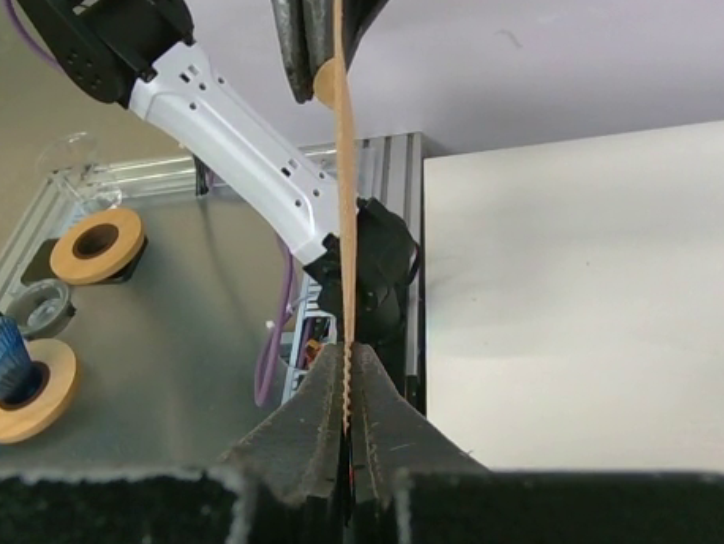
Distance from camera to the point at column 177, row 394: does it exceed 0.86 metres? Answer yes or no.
no
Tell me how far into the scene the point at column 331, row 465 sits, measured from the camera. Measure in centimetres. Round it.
Approximately 8 centimetres.
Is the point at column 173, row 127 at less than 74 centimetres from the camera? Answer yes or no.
yes
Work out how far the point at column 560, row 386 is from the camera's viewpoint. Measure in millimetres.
Looks like 542 millimetres.
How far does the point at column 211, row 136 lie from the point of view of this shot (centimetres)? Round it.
That's 48 centimetres.
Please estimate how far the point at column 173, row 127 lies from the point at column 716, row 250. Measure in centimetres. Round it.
It comes to 51 centimetres.
